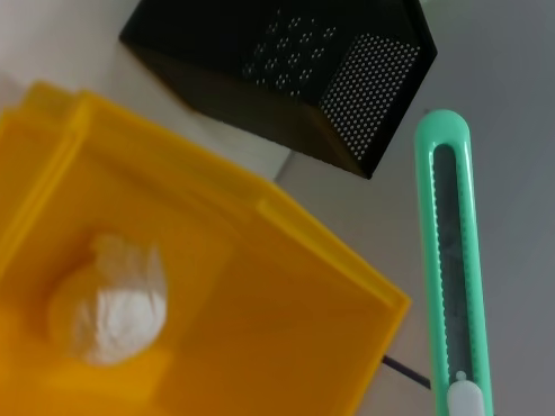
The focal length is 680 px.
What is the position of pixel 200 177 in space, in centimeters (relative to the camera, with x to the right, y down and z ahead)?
(-2.7, -1.1, 24.2)

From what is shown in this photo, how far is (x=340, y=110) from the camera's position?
0.318 m

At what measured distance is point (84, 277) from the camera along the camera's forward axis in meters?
0.312

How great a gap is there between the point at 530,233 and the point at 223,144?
7.02 inches

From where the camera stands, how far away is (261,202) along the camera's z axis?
0.234 meters

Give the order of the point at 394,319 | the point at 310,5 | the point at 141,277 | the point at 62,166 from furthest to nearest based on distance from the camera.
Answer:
the point at 394,319
the point at 141,277
the point at 310,5
the point at 62,166

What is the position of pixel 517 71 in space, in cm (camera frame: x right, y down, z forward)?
(14.5, -8.3, 41.0)

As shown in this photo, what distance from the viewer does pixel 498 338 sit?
1.178 feet

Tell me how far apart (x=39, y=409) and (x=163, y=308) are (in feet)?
0.224

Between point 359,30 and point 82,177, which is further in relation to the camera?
point 82,177

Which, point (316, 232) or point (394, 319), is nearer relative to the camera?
point (316, 232)

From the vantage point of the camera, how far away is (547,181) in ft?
1.241

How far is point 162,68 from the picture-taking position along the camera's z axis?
315 mm

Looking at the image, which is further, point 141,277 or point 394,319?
point 394,319

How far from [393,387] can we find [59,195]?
0.662 feet

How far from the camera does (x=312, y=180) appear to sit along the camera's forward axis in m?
0.443

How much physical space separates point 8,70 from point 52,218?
2.84 inches

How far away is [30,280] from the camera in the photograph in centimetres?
31.5

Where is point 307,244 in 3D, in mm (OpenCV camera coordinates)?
(12, 15, 272)

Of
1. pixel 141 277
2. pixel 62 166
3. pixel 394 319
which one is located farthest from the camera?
pixel 394 319

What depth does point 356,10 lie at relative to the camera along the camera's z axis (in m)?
0.262

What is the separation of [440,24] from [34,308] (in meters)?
0.302

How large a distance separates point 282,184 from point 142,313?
0.167 meters
